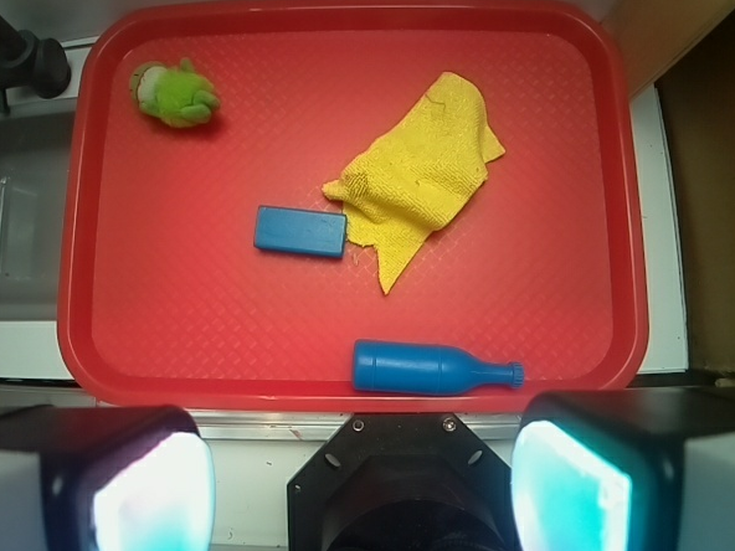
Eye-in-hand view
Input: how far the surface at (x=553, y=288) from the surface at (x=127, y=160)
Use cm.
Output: The distance is about 33.3 cm.
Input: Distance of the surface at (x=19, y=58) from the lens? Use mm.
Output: Its depth is about 277 mm.
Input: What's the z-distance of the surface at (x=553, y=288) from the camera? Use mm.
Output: The camera is 298 mm from the surface at (x=553, y=288).
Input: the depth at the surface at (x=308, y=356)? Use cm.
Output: Somewhere near 28.7 cm.
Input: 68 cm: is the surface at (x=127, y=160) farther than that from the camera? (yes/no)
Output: No.
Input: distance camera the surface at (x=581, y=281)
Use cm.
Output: 30.0 cm, roughly.
